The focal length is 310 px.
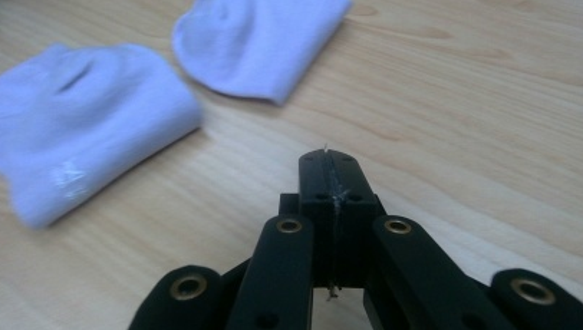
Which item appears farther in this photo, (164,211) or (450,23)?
(450,23)

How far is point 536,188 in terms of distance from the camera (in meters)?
0.144

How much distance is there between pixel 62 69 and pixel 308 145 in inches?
5.36

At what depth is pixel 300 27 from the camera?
0.566 feet

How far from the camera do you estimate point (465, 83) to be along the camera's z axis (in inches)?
7.01

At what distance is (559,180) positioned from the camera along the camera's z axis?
0.481 ft

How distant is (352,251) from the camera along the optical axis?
7.8 cm

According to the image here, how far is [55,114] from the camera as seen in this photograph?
0.513ft

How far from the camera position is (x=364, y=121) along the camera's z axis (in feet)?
0.536

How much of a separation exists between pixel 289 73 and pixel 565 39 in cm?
18.5

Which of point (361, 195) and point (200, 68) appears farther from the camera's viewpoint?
point (200, 68)

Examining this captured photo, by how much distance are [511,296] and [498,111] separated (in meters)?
0.146

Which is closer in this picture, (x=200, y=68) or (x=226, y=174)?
(x=226, y=174)

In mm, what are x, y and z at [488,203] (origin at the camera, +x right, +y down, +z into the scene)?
(90, 17, 140)

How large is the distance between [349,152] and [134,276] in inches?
4.25

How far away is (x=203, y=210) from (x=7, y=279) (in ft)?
0.258

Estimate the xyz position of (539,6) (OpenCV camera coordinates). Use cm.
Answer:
(17.4, -11.2, 21.6)

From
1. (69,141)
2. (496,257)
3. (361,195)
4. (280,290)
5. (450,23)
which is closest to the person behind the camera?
(280,290)

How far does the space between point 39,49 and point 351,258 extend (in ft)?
0.734

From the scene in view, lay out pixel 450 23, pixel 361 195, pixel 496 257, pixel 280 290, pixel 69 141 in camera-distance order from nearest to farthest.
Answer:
pixel 280 290, pixel 361 195, pixel 496 257, pixel 69 141, pixel 450 23

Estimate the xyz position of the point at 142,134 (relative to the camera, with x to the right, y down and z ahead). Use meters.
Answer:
(-0.070, -0.015, 0.146)

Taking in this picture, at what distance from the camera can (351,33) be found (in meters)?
0.199

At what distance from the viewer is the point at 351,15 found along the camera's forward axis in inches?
8.22
